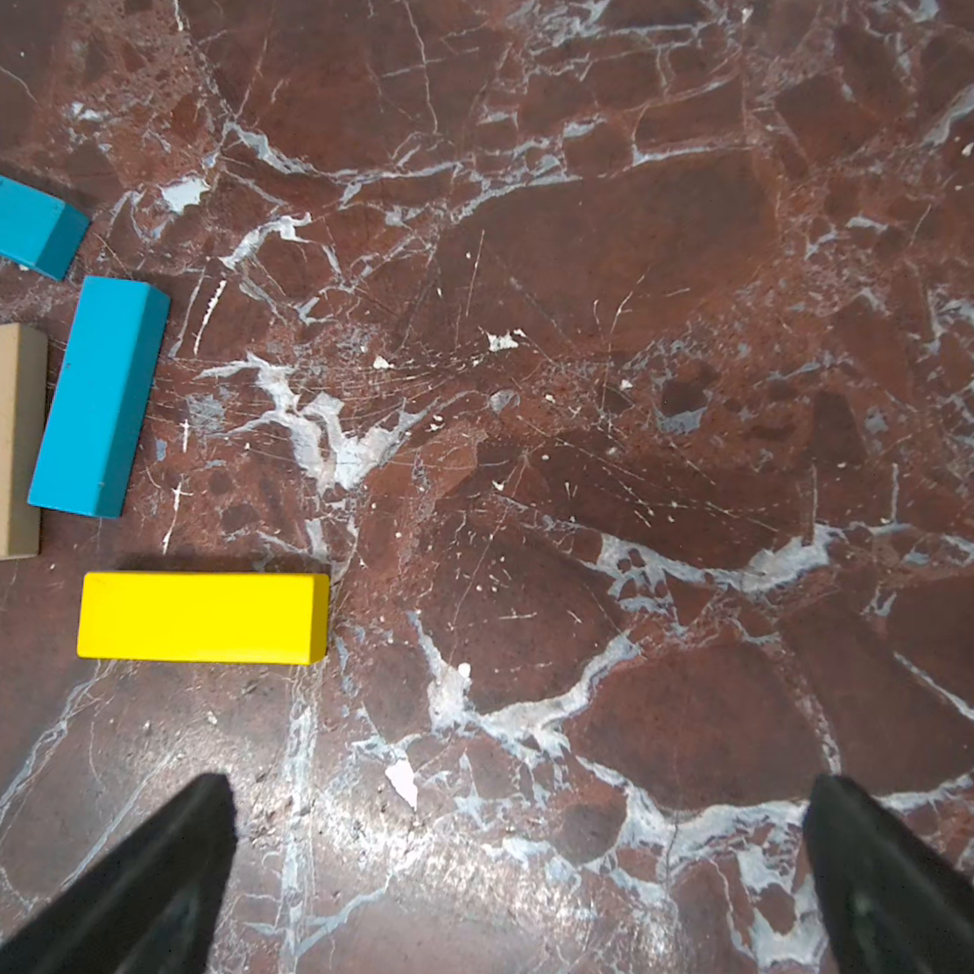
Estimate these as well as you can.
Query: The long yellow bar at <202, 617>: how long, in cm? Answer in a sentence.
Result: Physically, the long yellow bar at <202, 617> is about 9.6 centimeters in length.
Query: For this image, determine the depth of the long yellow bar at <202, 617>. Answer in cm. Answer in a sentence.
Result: The range from the camera to the long yellow bar at <202, 617> is 22.0 centimeters.
